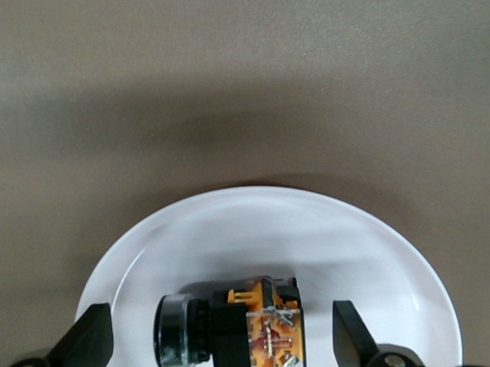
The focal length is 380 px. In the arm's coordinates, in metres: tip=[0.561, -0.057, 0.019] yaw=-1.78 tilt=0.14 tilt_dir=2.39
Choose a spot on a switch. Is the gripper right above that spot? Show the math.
Switch: pixel (237, 333)
Where the gripper would land: (222, 306)
Gap right in the image ~ 0.008 m
Gap up in the image ~ -0.009 m
Image right, in the arm's axes = (cos(yaw), sin(yaw)) = (cos(-1.78), sin(-1.78)) = (-0.208, -0.978)
Image up, in the arm's axes = (-sin(yaw), cos(yaw)) = (0.978, -0.208)
Move = gap right * image right + gap up * image up = 0.008 * (-0.208, -0.978) + (-0.009) * (0.978, -0.208) = (-0.010, -0.006) m
Goal = tip + move = (0.561, -0.057) + (-0.010, -0.006) = (0.551, -0.063) m
Distance to move = sqrt((-0.010)**2 + (-0.006)**2) = 0.012 m
Lined up (within 0.02 m)? 0.012 < 0.02, so yes
